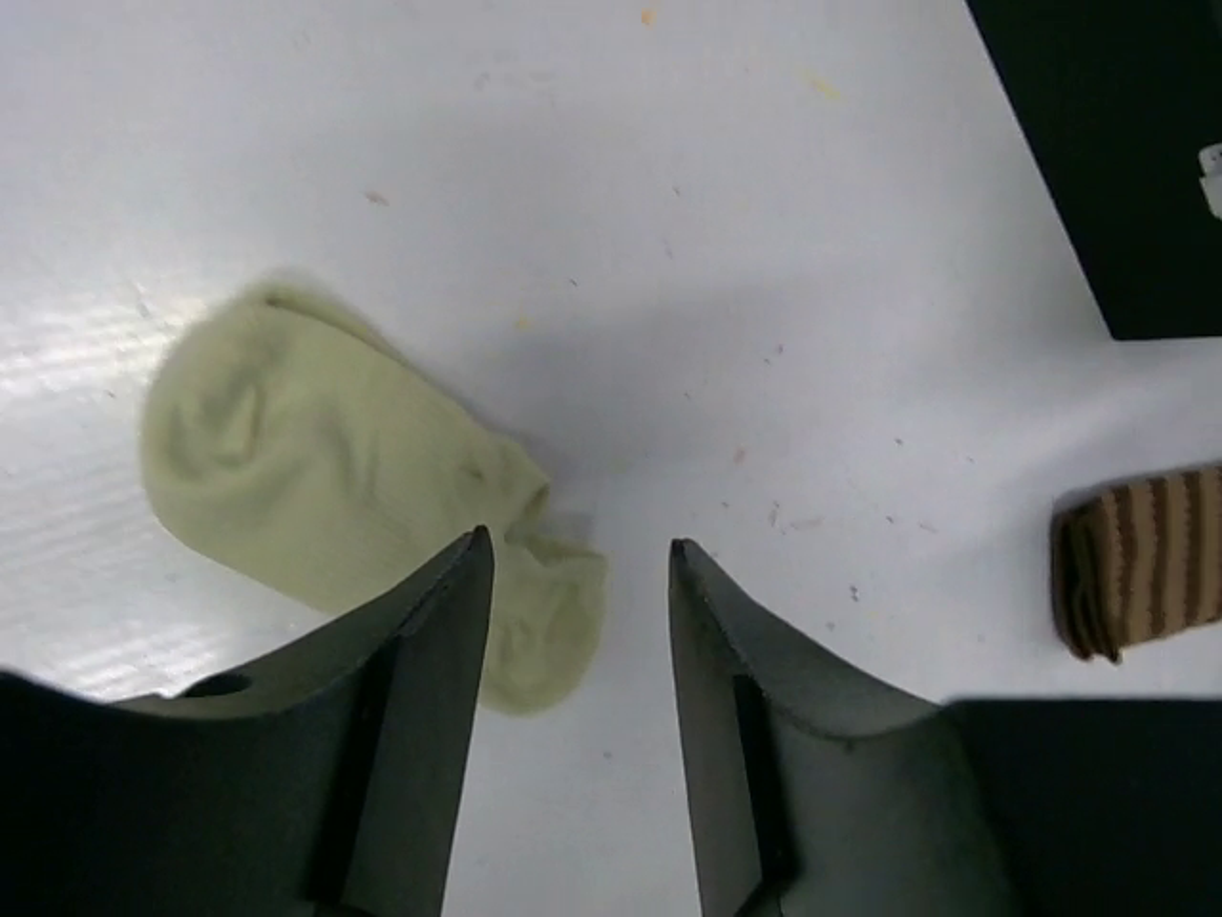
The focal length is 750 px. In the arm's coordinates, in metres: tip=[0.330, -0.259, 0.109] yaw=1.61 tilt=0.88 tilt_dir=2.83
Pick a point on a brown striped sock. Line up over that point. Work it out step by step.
Brown striped sock: pixel (1138, 549)
Where the gripper would land: (474, 496)
Gap right in the picture ~ 0.302 m
Gap up in the picture ~ -0.034 m
Picture right, in the arm's axes = (cos(yaw), sin(yaw)) = (cos(1.61), sin(1.61)) = (-0.039, 0.999)
Picture up, in the arm's axes = (-sin(yaw), cos(yaw)) = (-0.999, -0.039)
Move = gap right * picture right + gap up * picture up = 0.302 * (-0.039, 0.999) + (-0.034) * (-0.999, -0.039) = (0.022, 0.303) m
Goal = tip + move = (0.330, -0.259) + (0.022, 0.303) = (0.352, 0.044) m
Distance to move = sqrt(0.022**2 + 0.303**2) = 0.304 m
Lined up before moving (within 0.02 m)? 0.304 >= 0.02, so no
